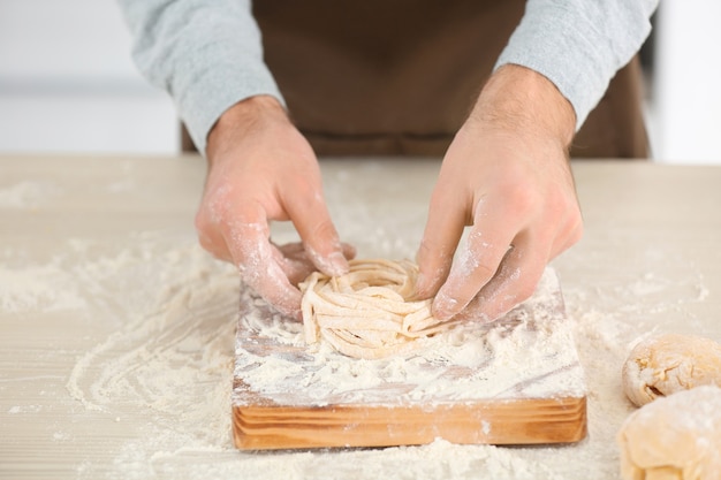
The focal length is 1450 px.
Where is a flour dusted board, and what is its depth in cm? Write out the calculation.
Pixel: (411, 388)
Opposite edges: (235, 391), (581, 378)
Span in pixels = √((581 − 235)² + (391 − 378)²) = 346 px
True span ≈ 21.5 cm
Depth = focal length × true span / span in pixels = 1450 × 21.5 / 346 = 90.1 cm
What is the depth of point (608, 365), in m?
0.98
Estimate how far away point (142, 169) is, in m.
1.34
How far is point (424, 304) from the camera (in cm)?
97.0
